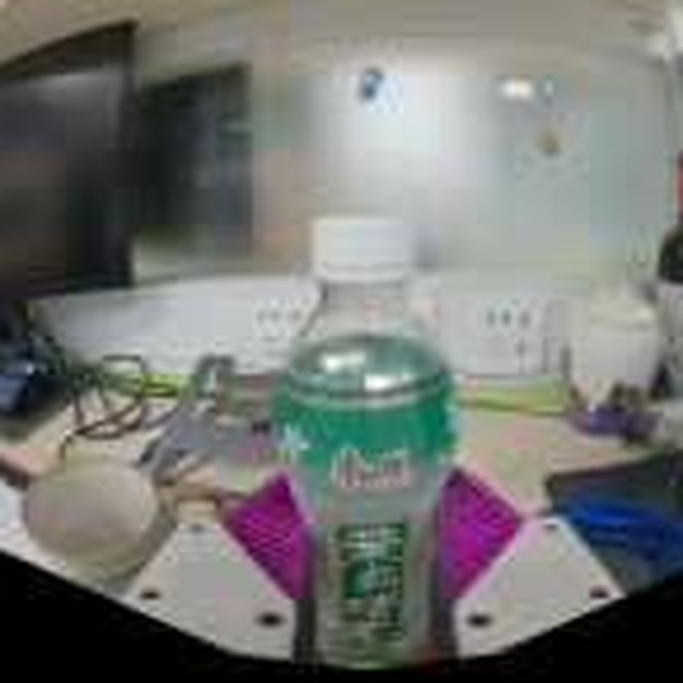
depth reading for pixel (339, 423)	9.8 centimeters
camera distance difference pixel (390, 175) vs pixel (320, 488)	29.7 centimeters
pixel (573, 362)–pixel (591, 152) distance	23.3 centimeters
